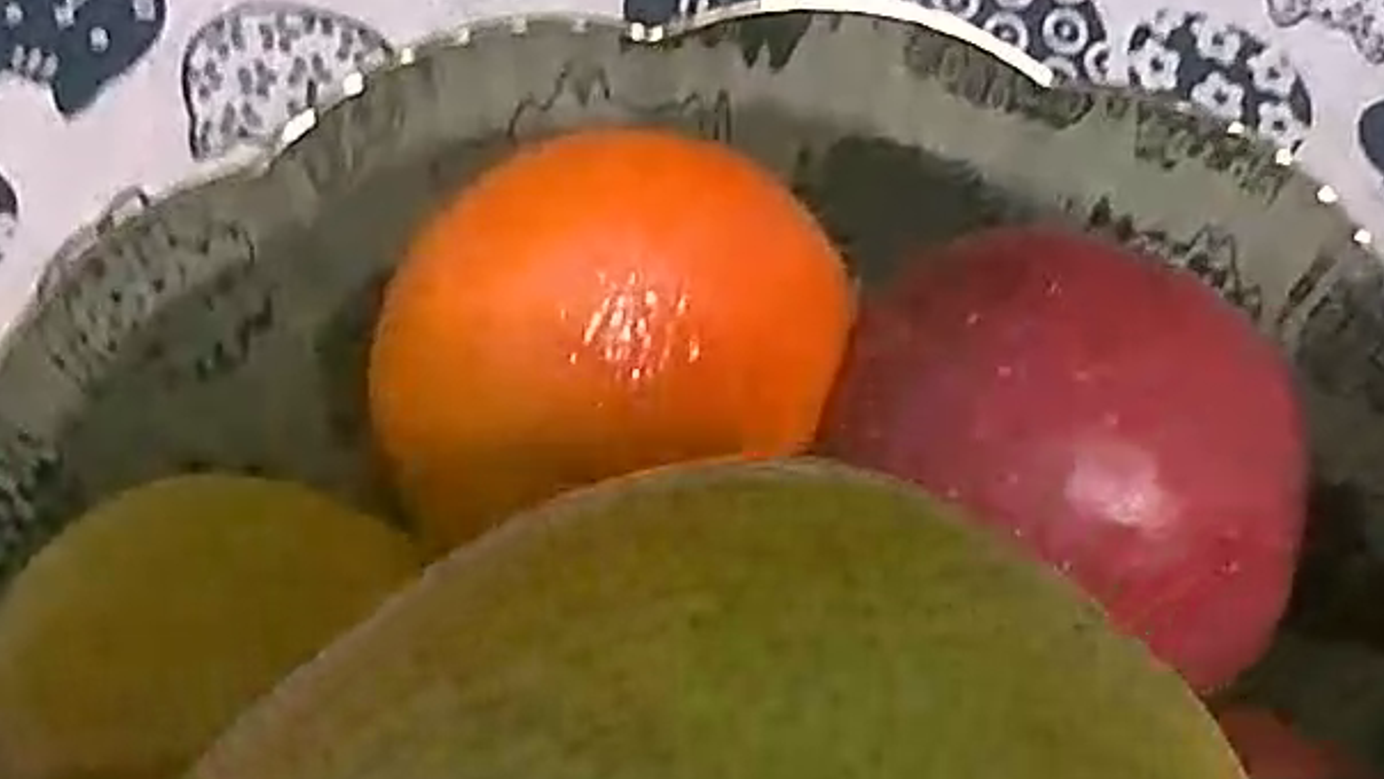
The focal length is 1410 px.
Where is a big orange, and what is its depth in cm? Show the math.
Position in the image: (622, 296)
Edges: (369, 378), (836, 251)
Apparent size = √((836 − 369)² + (378 − 251)²) = 484 px
Real size ≈ 6.0 cm
Depth = focal length × real size / apparent size = 1410 × 6.0 / 484 = 17.5 cm
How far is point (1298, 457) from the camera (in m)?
0.169
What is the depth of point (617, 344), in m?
0.163
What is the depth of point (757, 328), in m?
0.167
